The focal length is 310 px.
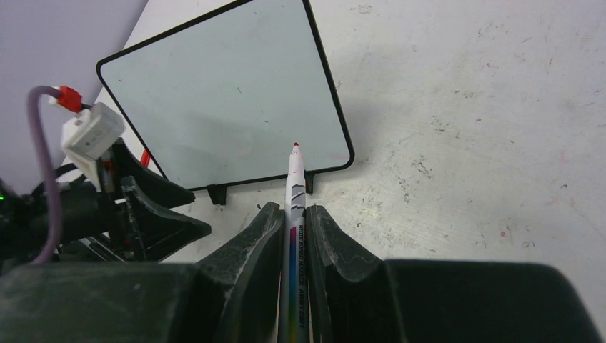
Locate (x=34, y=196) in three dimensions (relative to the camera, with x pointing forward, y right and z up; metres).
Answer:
(0.287, -0.249, -0.024)

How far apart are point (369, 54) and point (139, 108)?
0.331 m

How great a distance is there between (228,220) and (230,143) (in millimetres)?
123

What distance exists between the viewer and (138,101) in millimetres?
414

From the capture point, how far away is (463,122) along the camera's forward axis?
36.4cm

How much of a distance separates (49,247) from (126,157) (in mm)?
114

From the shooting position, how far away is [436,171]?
359 mm

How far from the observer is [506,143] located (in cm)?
33.7

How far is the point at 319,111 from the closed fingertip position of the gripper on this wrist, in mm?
220

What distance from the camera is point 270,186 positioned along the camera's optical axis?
448mm

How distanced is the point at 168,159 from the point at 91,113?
0.649 ft

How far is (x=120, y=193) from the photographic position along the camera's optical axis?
0.970ft

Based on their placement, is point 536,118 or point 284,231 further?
point 536,118

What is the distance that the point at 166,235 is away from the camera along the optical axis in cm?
32.4

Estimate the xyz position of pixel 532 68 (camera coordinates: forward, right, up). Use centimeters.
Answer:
(35.0, 26.5, 11.7)

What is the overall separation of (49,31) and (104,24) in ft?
0.377

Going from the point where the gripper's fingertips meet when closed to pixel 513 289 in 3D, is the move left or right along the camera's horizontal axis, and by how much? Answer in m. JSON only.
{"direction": "right", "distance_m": 0.024}

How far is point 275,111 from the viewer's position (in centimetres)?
36.5

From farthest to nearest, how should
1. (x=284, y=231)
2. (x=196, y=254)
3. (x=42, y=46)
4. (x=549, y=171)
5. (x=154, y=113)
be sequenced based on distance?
(x=42, y=46) → (x=196, y=254) → (x=154, y=113) → (x=549, y=171) → (x=284, y=231)

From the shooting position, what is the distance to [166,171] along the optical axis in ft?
1.552

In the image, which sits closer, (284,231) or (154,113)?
(284,231)

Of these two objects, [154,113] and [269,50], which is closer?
[269,50]

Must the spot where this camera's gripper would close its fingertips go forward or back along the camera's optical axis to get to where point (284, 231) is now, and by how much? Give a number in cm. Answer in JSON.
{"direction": "back", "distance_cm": 1.8}

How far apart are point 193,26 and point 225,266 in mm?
334

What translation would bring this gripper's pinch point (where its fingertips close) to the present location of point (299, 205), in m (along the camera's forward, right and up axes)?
(-0.005, 0.002, 0.002)

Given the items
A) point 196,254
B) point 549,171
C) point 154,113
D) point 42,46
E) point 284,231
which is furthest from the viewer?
point 42,46

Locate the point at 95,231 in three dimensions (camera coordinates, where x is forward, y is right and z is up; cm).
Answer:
(30.0, -20.0, -5.9)
